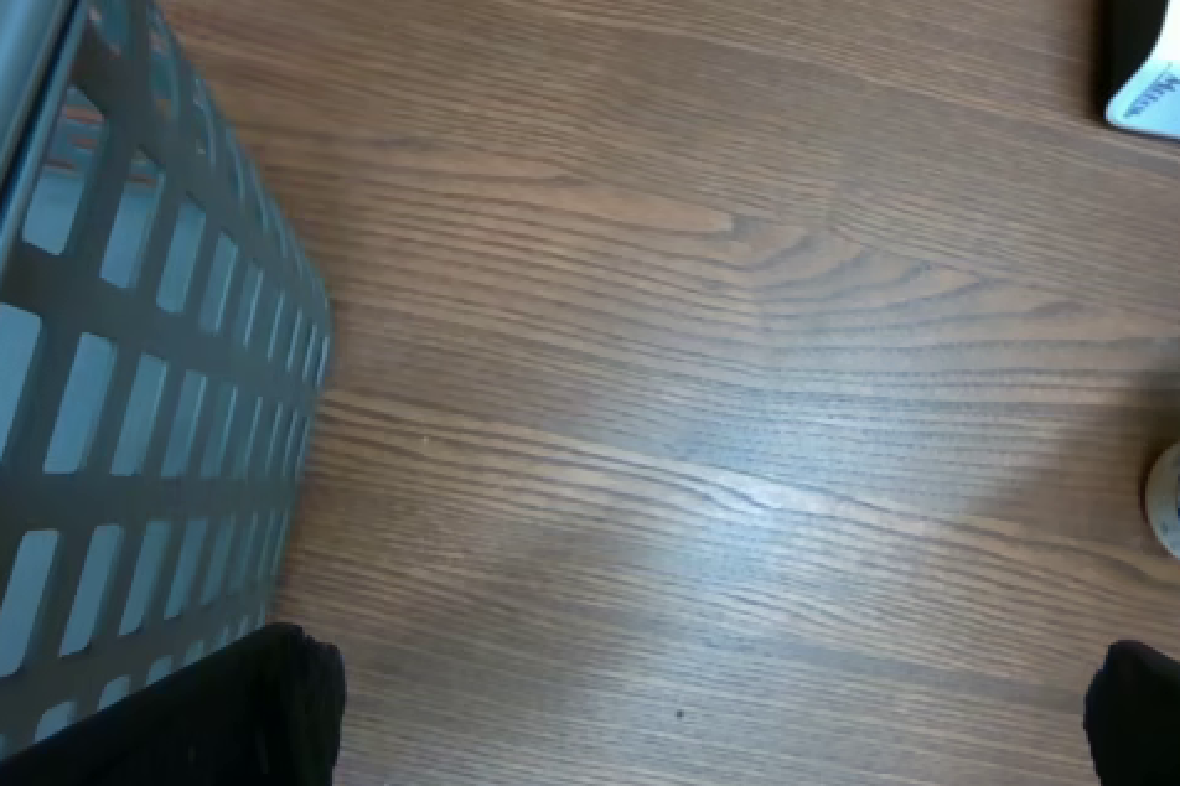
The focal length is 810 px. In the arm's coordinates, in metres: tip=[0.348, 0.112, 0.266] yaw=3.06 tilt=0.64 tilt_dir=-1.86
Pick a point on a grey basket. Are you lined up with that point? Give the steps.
Grey basket: at (120, 328)
Going straight down, the gripper lands at: (611, 562)
Error right in the picture ≈ -0.104 m
Error up in the picture ≈ 0.054 m
Picture right, in the arm's axes = (cos(yaw), sin(yaw)) = (cos(3.06), sin(3.06)) = (-0.997, 0.082)
Picture up, in the arm's axes = (-sin(yaw), cos(yaw)) = (-0.082, -0.997)
Move = error right × picture right + error up × picture up = -0.104 × (-0.997, 0.082) + 0.054 × (-0.082, -0.997) = (0.099, -0.062) m
Target = tip + move = (0.348, 0.112) + (0.099, -0.062) = (0.447, 0.050) m
Length of the move = √(0.099² + (-0.062)²) = 0.117 m
Lined up (within 0.02 m)? 0.117 ≥ 0.02, so no
